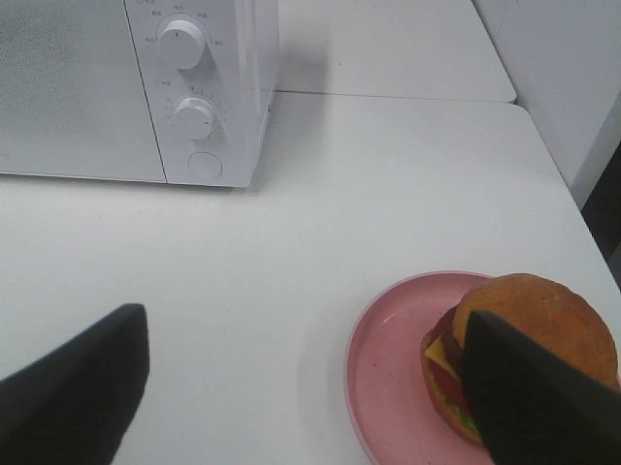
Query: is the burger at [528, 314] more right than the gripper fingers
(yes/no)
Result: yes
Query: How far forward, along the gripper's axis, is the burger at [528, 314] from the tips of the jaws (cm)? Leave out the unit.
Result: 16.2
